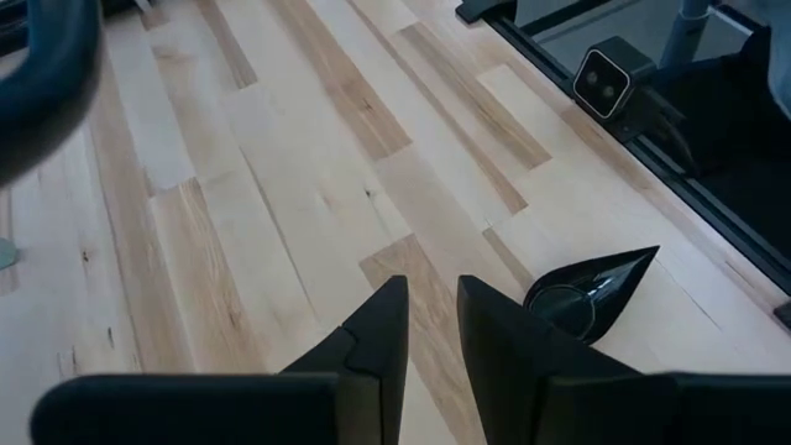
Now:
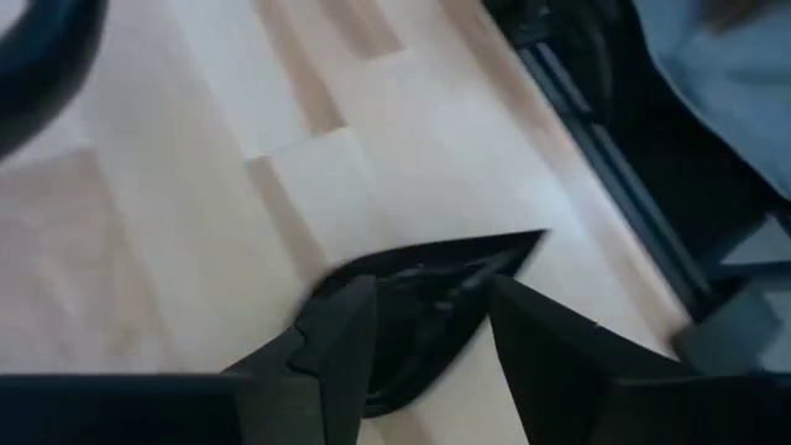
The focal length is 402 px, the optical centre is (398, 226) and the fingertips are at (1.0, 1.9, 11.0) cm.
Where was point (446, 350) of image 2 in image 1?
[610, 314]
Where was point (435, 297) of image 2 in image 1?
[594, 288]
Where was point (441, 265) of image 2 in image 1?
[597, 271]
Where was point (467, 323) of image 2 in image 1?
[619, 300]
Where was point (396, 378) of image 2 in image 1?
[585, 330]
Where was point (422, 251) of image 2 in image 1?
[584, 265]
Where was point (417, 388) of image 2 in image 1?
[596, 334]
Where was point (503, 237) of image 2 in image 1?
[632, 253]
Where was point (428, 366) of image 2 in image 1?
[600, 323]
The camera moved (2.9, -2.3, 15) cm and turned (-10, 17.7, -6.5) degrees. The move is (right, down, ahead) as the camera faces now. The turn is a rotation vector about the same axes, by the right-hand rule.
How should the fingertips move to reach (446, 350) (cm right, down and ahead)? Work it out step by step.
Match in image 1: (610, 314)
Lens distortion: small
With the camera's turn undone = (610, 314) rotated by (10, -17.7, 6.5) degrees = (461, 251)
Disparity in y = 251 - 350 = -99 px
Pixels from centre = 251 - 226 = 25 px
Depth = (focal length * move down - pixels from centre * move ahead) / disparity = (402 * (-2.3) - 25 * 15) / (-99) = (-924.6 - 375) / (-99) = -1299.6 / (-99) = 13.1 cm
Right of the camera = (x - centre x) * depth / focal length = (446 - 398) * 13.1 / 402 = 1.6 cm
Down from the camera = (y - centre y) * depth / focal length = (350 - 226) * 13.1 / 402 = 4.0 cm
Offset = (right, down, depth) - fingertips = (1.6, 4.0, 13.1) - (1.0, 1.9, 11.0) = (0.6, 2.1, 2.1) cm
Would the fingertips close on that exact spot? no
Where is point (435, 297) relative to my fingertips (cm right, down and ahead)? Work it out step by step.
Match in image 1: (594, 288)
Lens distortion: small
With the camera's turn undone = (594, 288) rotated by (10, -17.7, 6.5) degrees = (452, 227)
Disparity in y = 227 - 297 = -70 px
Pixels from centre = 227 - 226 = 1 px
Depth = (focal length * move down - pixels from centre * move ahead) / disparity = (402 * (-2.3) - 1 * 15) / (-70) = (-924.6 - 15) / (-70) = -939.6 / (-70) = 13.4 cm
Right of the camera = (x - centre x) * depth / focal length = (435 - 398) * 13.4 / 402 = 1.2 cm
Down from the camera = (y - centre y) * depth / focal length = (297 - 226) * 13.4 / 402 = 2.4 cm
Offset = (right, down, depth) - fingertips = (1.2, 2.4, 13.4) - (1.0, 1.9, 11.0) = (0.2, 0.5, 2.4) cm
Would the fingertips close on that exact spot? no
